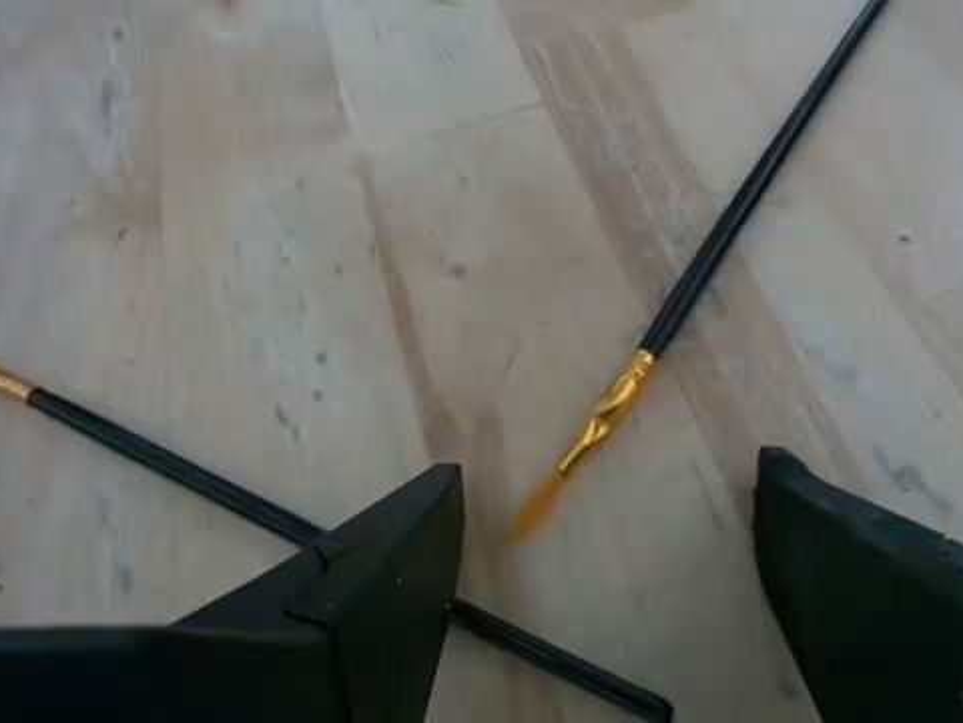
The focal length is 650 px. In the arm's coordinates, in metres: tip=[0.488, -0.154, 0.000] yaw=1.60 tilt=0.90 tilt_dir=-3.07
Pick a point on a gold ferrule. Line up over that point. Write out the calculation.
Gold ferrule: at (620, 398)
Going straight down, the gripper lands at: (600, 485)
Error right in the image: about 0.004 m
Error up in the image: about 0.016 m
Image right, in the arm's axes = (cos(yaw), sin(yaw)) = (cos(1.60), sin(1.60)) = (-0.029, 1.000)
Image up, in the arm's axes = (-sin(yaw), cos(yaw)) = (-1.000, -0.029)
Move = error right * image right + error up * image up = 0.004 * (-0.029, 1.000) + 0.016 * (-1.000, -0.029) = (-0.016, 0.004) m
New position = tip + move = (0.488, -0.154) + (-0.016, 0.004) = (0.472, -0.150) m
Distance to move = sqrt((-0.016)^2 + 0.004^2) = 0.016 m
Lined up to begin with (within 0.02 m)? 0.016 < 0.02, so yes
